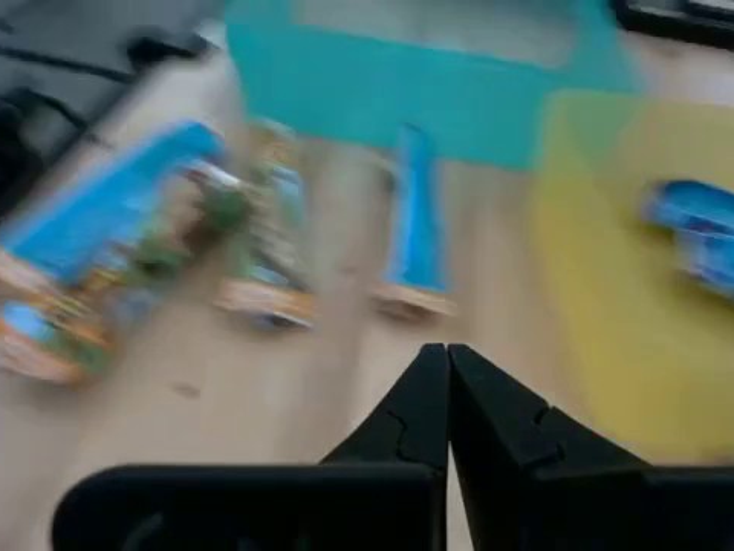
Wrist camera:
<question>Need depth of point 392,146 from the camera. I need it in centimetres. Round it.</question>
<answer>roughly 32 cm</answer>
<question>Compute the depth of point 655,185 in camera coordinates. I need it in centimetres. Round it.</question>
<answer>roughly 30 cm</answer>
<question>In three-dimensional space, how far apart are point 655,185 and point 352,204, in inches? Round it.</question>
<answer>roughly 7 in</answer>
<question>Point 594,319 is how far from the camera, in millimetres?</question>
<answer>roughly 244 mm</answer>
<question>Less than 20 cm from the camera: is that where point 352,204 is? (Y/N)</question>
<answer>N</answer>
